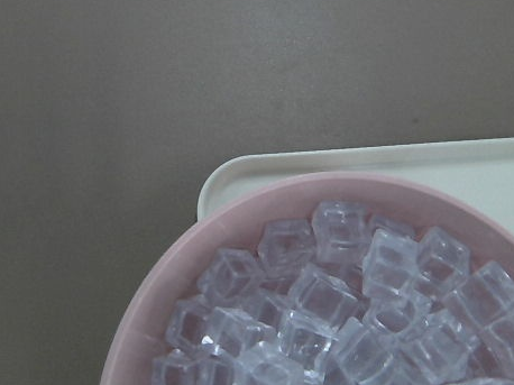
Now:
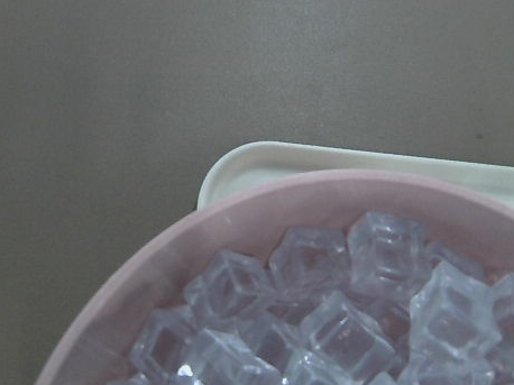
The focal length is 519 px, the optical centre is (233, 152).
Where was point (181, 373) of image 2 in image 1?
[204, 342]
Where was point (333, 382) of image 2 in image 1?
[314, 328]
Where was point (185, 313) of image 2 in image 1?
[201, 299]
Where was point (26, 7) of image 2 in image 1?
[30, 78]
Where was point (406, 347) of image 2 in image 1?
[364, 295]
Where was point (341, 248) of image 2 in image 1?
[308, 231]
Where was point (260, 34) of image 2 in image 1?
[225, 67]
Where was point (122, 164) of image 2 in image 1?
[132, 193]
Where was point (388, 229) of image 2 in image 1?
[340, 212]
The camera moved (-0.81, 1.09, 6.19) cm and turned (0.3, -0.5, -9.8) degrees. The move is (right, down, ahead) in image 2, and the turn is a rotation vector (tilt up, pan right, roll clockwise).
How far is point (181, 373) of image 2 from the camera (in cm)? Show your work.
In image 1: (204, 342)
Lens distortion: small
Without the rotation = (204, 342) rotated by (-0.3, 0.5, 9.8) degrees = (176, 338)
Disparity in y = 338 − 373 = -35 px
Pixels from centre = 338 − 152 = 186 px
Depth = (focal length × move down − pixels from centre × move ahead) ÷ disparity = (519 × 1.09 − 186 × 6.19) ÷ (-35) = (565.71 − 1151.34) ÷ (-35) = -585.63 ÷ (-35) = 16.7 cm
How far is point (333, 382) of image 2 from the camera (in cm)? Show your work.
In image 1: (314, 328)
Lens distortion: small
Without the rotation = (314, 328) rotated by (-0.3, 0.5, 9.8) degrees = (287, 343)
Disparity in x = 287 − 333 = -46 px
Pixels from centre = 287 − 233 = 54 px
Depth = (focal length × move right − pixels from centre × move ahead) ÷ disparity = (519 × (-0.81) − 54 × 6.19) ÷ (-46) = (-420.39 − 334.26) ÷ (-46) = -754.65 ÷ (-46) = 16.4 cm
